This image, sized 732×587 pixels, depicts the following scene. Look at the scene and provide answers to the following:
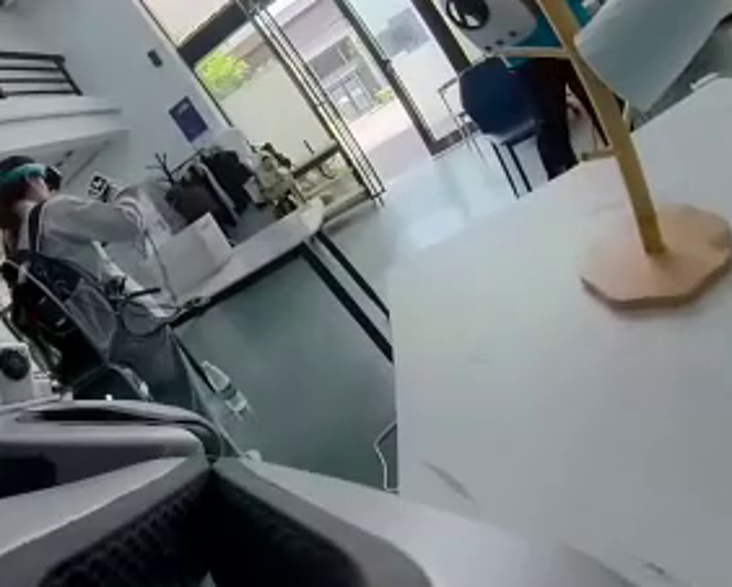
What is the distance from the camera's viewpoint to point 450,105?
4.029 m

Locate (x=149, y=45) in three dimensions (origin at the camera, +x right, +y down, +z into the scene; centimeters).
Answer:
(-219.5, -280.0, 339.4)

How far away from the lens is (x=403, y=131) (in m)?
4.258

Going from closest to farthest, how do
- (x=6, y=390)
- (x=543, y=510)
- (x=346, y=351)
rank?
(x=6, y=390), (x=543, y=510), (x=346, y=351)

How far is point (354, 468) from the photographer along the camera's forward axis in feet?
5.118

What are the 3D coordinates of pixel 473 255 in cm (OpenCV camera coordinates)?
(16.1, -5.4, 61.0)

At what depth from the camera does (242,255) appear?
1.617 metres

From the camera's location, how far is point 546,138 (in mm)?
1979

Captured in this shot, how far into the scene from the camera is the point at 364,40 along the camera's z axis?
3839mm

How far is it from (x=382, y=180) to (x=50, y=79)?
13.126 ft

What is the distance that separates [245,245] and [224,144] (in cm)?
262.3

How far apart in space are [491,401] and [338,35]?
4448mm

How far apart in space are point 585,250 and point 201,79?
14.830 feet

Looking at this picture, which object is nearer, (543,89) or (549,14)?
(549,14)

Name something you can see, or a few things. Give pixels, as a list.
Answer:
- cup (650, 16)
- tree (616, 138)

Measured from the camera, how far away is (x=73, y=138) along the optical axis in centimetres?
299.1

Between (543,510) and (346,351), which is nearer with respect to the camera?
(543,510)

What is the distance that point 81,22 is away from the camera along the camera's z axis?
122.08 inches
